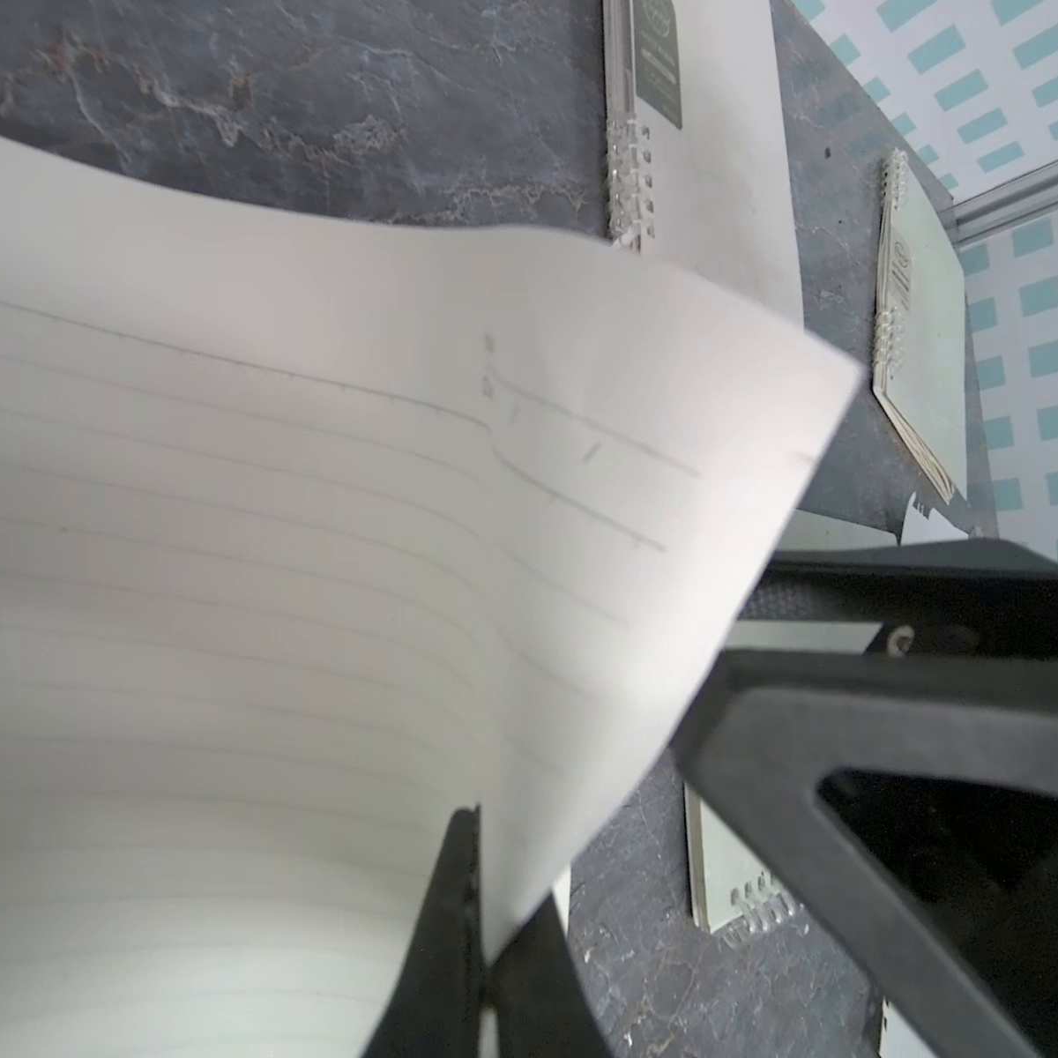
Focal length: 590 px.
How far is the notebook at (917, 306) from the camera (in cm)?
46.1
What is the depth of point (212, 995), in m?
0.12
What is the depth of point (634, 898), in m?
0.20
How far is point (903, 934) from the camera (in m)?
0.07
